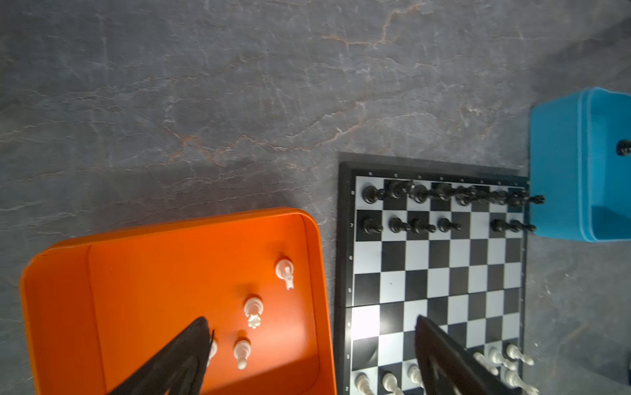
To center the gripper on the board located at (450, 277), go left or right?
The answer is right.

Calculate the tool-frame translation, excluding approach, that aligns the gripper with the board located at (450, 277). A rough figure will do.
The gripper should go 17cm right and 11cm down.

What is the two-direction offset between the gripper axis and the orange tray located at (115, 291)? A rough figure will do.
You'd move 16cm left and 6cm down.

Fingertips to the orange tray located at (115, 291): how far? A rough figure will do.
Around 19cm to the orange tray.

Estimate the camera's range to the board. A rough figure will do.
That's 27cm.

